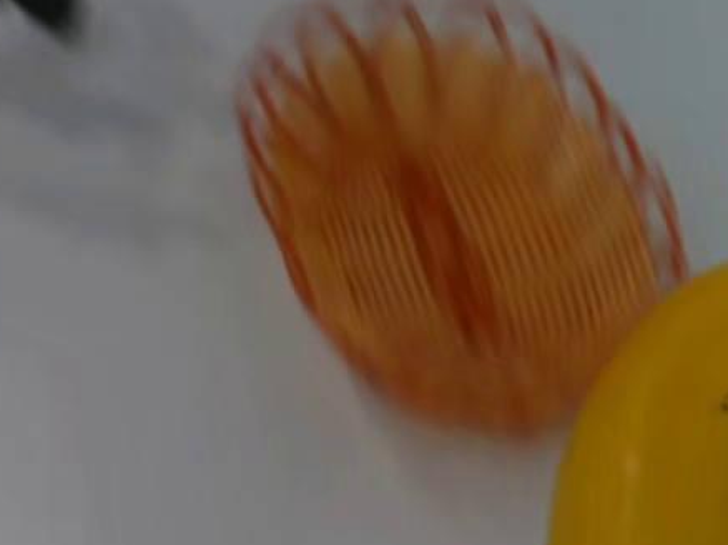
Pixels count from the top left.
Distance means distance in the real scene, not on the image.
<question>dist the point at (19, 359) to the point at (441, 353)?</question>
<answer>around 13.2 cm</answer>
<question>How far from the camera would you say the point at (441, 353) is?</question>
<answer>around 32.0 cm</answer>
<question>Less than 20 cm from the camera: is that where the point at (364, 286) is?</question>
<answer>no</answer>
